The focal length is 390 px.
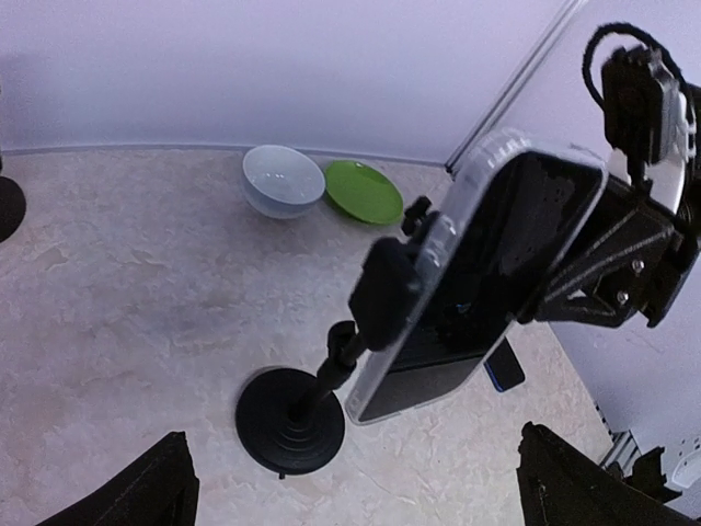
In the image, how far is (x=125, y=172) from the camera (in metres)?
0.465

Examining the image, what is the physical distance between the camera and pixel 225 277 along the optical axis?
44.3cm

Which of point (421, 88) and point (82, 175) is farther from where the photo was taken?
point (421, 88)

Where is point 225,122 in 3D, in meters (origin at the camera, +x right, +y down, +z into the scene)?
(-0.204, -0.227, 0.573)

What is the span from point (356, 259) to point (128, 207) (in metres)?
0.323

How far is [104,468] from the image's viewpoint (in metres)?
0.259

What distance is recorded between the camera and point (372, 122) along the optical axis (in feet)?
2.330

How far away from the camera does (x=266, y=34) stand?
1.562ft

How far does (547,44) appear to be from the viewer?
0.662 m

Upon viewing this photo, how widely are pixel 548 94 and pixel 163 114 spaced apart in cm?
74.6

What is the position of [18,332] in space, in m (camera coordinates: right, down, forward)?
(-0.336, 0.070, 0.283)

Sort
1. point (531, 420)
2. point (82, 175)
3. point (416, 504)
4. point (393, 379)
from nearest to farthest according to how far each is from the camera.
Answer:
point (393, 379) < point (416, 504) < point (82, 175) < point (531, 420)

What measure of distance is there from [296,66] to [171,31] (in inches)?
7.95

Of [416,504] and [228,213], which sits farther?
[228,213]

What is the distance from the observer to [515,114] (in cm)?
78.1

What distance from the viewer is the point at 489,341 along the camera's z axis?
172 mm

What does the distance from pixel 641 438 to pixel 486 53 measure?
842 millimetres

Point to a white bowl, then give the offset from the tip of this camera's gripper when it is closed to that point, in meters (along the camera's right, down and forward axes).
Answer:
[283, 182], offset (-0.099, -0.166, 0.442)
